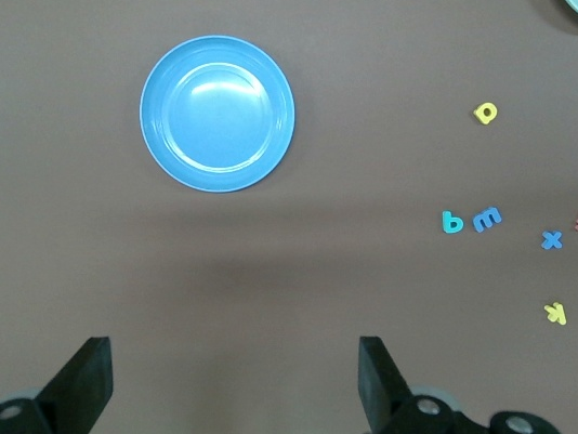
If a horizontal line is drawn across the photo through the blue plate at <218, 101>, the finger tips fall below it.
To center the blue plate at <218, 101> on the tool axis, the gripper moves 49 millimetres to the left and 141 millimetres up.
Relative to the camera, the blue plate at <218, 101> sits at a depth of 550 millimetres.
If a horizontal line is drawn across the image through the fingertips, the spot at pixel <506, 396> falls below it.
